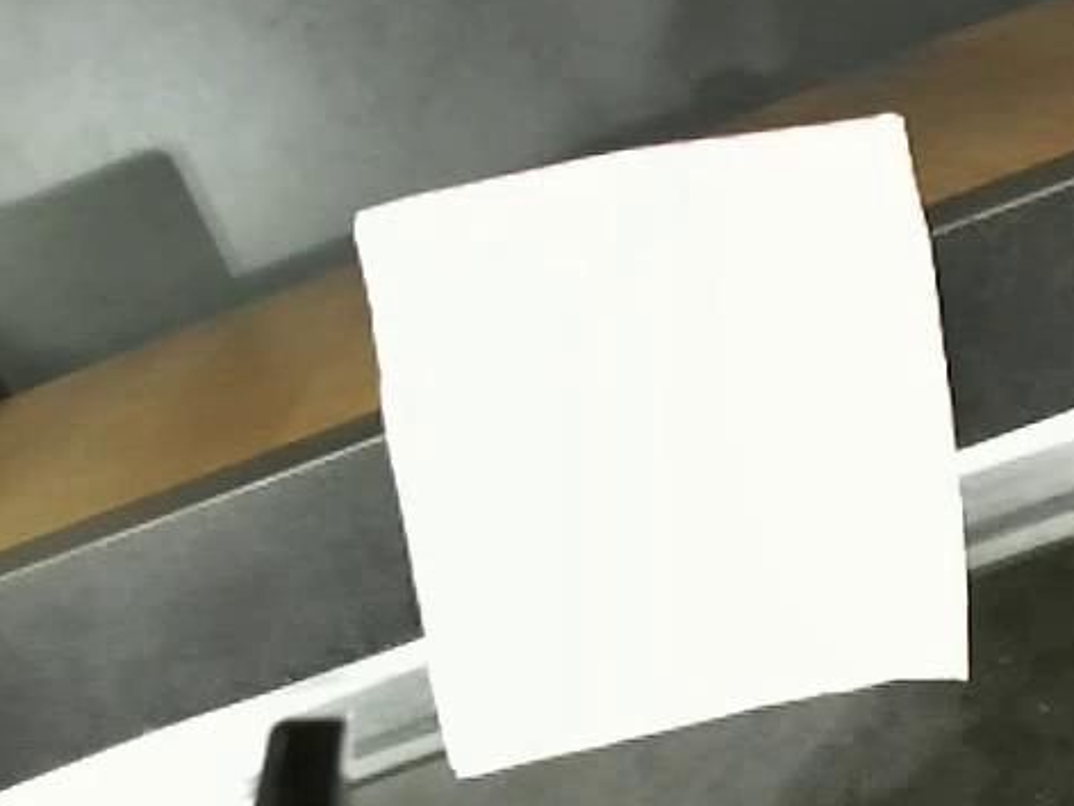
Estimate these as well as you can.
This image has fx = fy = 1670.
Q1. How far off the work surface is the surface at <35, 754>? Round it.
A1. Approx. 0.00 metres

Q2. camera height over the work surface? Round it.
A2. Approx. 0.43 metres

